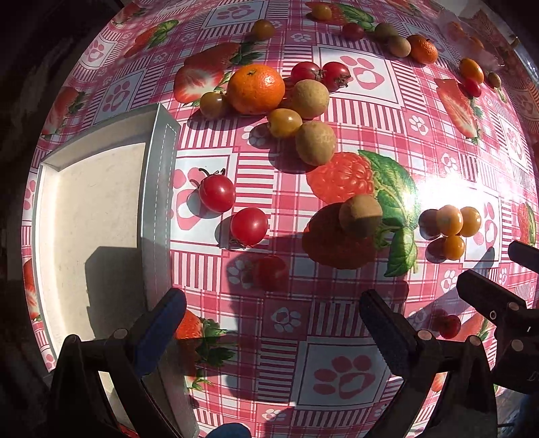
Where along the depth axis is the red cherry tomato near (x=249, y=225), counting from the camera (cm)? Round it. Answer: 12 cm
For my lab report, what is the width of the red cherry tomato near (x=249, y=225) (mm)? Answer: 21 mm
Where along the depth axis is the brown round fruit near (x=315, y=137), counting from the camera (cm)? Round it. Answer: 11 cm
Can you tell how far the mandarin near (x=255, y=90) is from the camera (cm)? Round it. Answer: 11 cm
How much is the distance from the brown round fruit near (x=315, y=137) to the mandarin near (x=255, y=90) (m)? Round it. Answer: 0.05 m
